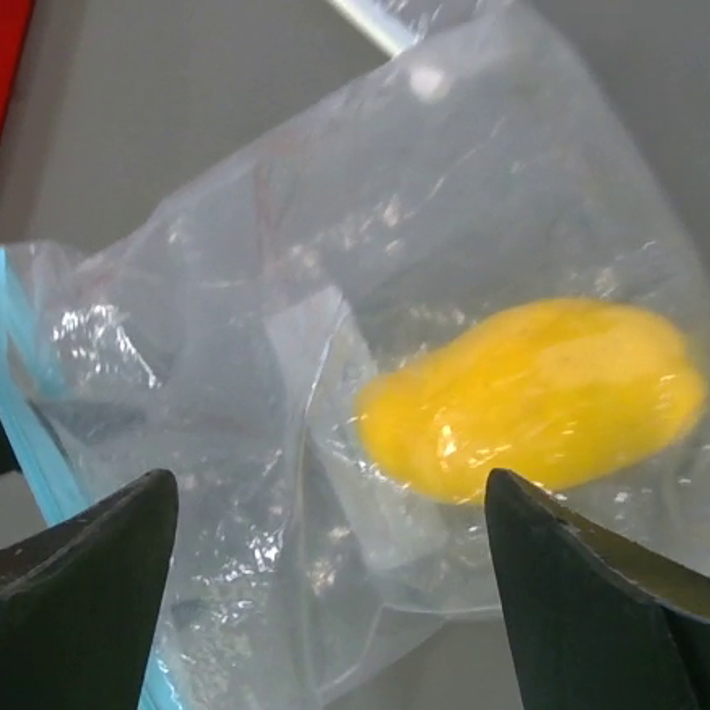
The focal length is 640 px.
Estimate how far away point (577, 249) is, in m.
0.249
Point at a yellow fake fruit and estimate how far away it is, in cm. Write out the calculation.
Pixel: (533, 398)
Endpoints: (374, 464), (686, 339)
Apparent size = sqrt((686 - 374)**2 + (464 - 339)**2) = 336 px
Actual size ~ 12.0 cm
Depth = focal length * actual size / apparent size = 640 * 12.0 / 336 = 22.9 cm
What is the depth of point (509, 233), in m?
0.262
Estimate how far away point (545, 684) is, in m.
0.108
